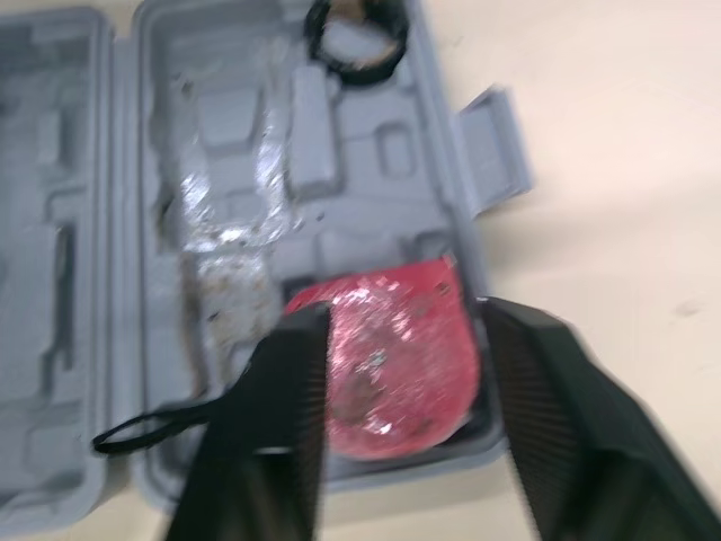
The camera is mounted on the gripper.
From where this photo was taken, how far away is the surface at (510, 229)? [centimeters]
17.6 centimeters
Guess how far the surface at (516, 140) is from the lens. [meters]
0.146 meters
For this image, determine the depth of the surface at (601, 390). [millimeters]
63 millimeters
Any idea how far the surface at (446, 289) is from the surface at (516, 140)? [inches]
2.1 inches
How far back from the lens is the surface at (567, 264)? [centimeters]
17.1 centimeters
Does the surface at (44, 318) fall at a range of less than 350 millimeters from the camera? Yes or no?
yes
